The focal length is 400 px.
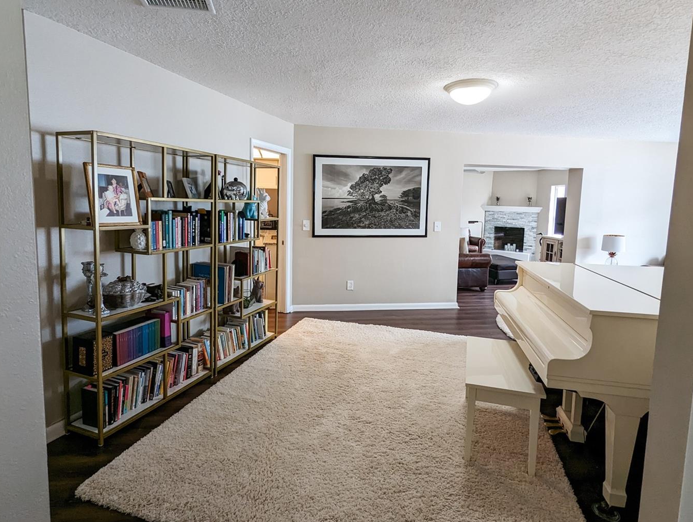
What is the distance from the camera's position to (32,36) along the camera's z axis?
1.94 meters

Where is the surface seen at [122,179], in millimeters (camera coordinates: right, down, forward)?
(-1340, -491, 2328)

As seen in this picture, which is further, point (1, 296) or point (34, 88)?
point (34, 88)

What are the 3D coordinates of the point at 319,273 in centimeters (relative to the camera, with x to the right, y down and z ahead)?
(-35, 15, 513)

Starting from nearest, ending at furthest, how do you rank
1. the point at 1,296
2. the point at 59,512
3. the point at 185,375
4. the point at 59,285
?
the point at 1,296, the point at 59,512, the point at 59,285, the point at 185,375

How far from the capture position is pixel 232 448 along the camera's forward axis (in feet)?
7.48

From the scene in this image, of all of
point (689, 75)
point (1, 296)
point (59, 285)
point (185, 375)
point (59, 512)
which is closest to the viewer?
point (1, 296)

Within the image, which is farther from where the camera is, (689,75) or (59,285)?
(59,285)

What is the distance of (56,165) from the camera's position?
215 cm

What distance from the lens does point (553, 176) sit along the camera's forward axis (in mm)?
9177

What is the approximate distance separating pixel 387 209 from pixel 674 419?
4181mm

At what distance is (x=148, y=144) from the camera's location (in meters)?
2.55

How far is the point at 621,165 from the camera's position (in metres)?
5.42

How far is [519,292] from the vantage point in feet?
10.2

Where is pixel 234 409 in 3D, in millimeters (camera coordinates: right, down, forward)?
(-752, 989, 2705)

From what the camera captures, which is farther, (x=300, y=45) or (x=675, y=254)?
(x=300, y=45)

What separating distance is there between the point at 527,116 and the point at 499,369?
9.48 ft

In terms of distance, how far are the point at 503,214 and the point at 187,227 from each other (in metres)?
8.67

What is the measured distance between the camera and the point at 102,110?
2381 mm

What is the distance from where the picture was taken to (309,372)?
3.29 meters

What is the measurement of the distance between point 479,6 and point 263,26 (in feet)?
3.57

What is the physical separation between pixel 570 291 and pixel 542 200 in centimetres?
825

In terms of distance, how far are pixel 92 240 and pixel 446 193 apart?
4085mm
